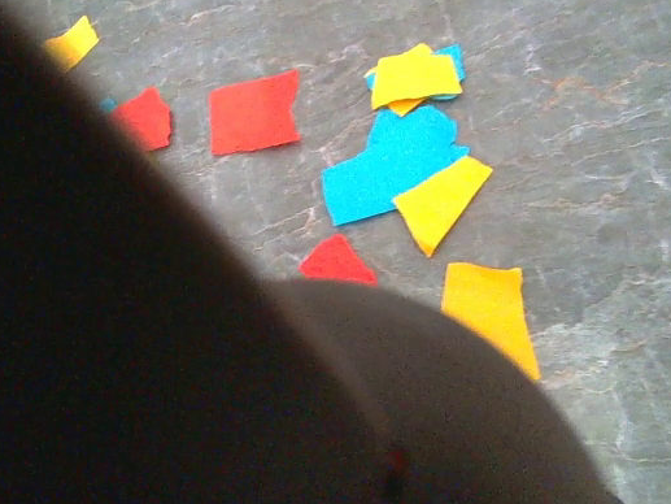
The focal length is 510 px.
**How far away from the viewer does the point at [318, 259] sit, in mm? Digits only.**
296

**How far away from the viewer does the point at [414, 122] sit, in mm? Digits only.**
318

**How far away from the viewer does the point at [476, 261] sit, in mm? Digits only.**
279

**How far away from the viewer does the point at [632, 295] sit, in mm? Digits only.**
257

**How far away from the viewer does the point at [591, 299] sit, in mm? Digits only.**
260

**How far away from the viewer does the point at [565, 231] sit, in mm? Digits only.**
276

